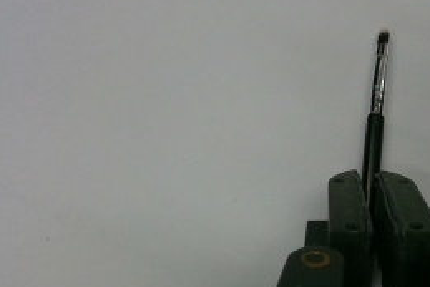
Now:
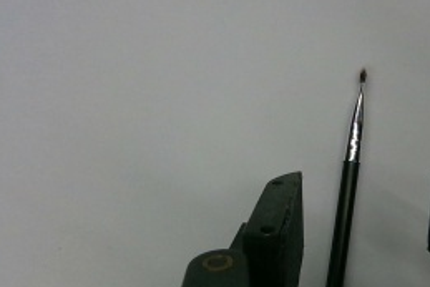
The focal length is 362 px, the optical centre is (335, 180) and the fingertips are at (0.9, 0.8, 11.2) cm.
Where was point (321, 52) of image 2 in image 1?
[338, 19]
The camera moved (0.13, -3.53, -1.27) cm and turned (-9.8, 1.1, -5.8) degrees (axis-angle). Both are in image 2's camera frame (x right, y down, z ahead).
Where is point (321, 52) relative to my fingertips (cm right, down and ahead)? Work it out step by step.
Same point in image 1: (338, 19)
Lens distortion: small
Corrected for the turn = (338, 19) rotated by (9.8, -1.1, 5.8) degrees = (352, -61)
Parallax in y = -61 − 52 = -113 px
Pixels from centre = -61 − 180 = -241 px
Depth = (focal length × move down − pixels from centre × move ahead) ÷ parallax = (362 × (-3.53) − (-241) × (-1.27)) ÷ (-113) = (-1277.86 − 306.07) ÷ (-113) = -1583.93 ÷ (-113) = 14.0 cm
Right of the camera = (x − centre x) × depth ÷ focal length = (321 − 335) × 14.0 ÷ 362 = -0.5 cm
Down from the camera = (y − centre y) × depth ÷ focal length = (52 − 180) × 14.0 ÷ 362 = -5.0 cm
Offset = (right, down, depth) − fingertips = (-0.5, -5.0, 14.0) − (0.9, 0.8, 11.2) = (-1.4, -5.8, 2.8) cm
Would closing now pinch that exact spot? no
